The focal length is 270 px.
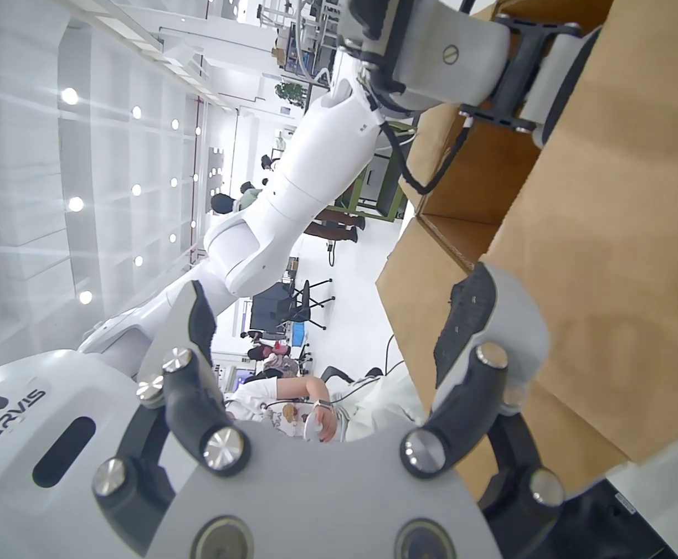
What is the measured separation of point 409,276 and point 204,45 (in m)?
7.334

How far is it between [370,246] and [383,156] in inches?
38.25

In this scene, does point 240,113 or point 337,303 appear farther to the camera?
point 240,113

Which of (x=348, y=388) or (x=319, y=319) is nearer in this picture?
(x=348, y=388)

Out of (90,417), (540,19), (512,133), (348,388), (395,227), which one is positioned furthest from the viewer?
(395,227)

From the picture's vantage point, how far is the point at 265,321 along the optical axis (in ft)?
13.157

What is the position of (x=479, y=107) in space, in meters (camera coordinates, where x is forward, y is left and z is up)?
(0.136, -0.077, 0.094)

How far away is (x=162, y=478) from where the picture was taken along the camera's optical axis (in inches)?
2.51

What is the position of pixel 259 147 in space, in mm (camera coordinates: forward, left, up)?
(6118, 1955, 3167)

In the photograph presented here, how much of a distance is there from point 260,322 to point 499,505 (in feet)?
13.723

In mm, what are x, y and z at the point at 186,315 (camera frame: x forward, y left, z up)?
(97, 57, -13)

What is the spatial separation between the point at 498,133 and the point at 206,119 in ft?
25.301

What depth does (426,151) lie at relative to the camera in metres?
0.337

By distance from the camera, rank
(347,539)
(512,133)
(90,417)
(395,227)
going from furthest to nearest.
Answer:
(395,227), (512,133), (90,417), (347,539)

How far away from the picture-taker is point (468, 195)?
1.107ft

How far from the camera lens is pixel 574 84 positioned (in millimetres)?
105

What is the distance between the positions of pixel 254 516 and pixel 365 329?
2517mm

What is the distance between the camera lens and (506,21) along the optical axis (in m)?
0.114

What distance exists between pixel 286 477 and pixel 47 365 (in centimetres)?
40.5

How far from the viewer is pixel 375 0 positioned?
0.085 meters

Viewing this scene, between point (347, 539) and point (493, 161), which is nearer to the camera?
point (347, 539)

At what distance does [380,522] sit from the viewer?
0.157 feet

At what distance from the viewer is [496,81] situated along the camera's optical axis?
125 millimetres
